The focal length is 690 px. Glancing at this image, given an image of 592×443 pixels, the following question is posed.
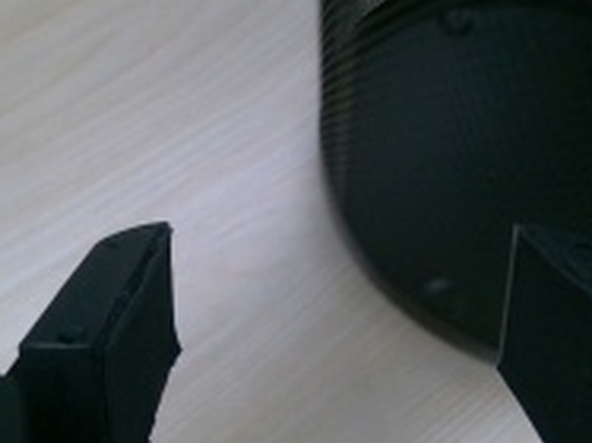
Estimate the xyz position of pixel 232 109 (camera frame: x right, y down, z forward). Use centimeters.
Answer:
(-2.8, -4.9, 30.2)

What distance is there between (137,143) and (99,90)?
35 millimetres

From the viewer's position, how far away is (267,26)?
324mm

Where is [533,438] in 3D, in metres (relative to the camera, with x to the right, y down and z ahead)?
(0.084, 0.077, 0.242)

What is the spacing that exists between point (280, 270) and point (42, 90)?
13.7 cm

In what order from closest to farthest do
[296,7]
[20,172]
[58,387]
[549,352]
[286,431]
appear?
[58,387] < [549,352] < [286,431] < [20,172] < [296,7]

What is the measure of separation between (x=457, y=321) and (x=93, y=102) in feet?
0.590

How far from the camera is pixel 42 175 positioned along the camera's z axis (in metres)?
0.286

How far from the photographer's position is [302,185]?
28.5 centimetres

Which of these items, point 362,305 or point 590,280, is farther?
point 362,305

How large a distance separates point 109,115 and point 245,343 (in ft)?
0.391

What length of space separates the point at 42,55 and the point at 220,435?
0.191 metres

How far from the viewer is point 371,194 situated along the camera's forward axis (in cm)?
23.4

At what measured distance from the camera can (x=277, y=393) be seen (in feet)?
0.813

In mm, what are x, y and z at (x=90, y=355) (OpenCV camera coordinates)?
(-22, 14, 72)

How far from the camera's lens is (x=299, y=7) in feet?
1.081

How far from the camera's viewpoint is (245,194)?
28.3cm

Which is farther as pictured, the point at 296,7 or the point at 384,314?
the point at 296,7

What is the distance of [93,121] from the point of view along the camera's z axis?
29.8cm

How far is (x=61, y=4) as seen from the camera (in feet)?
1.078

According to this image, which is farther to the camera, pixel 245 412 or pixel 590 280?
pixel 245 412

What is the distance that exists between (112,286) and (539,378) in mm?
59

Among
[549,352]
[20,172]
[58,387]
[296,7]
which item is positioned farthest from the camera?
[296,7]
